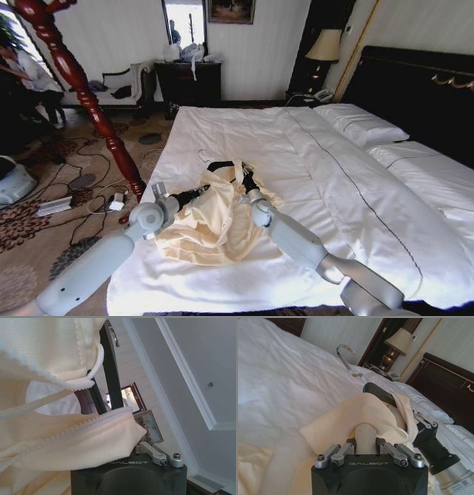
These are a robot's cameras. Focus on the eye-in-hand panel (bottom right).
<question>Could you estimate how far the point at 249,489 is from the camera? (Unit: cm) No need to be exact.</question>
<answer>24 cm.</answer>
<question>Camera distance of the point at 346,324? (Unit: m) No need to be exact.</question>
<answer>3.18 m.</answer>
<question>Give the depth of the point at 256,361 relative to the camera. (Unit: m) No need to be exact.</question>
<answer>0.58 m.</answer>
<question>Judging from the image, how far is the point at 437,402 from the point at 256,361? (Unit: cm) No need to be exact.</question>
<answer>197 cm.</answer>
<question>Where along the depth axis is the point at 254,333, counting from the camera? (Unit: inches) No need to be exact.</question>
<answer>33 in.</answer>
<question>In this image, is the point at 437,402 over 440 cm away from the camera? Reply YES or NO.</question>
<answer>NO.</answer>
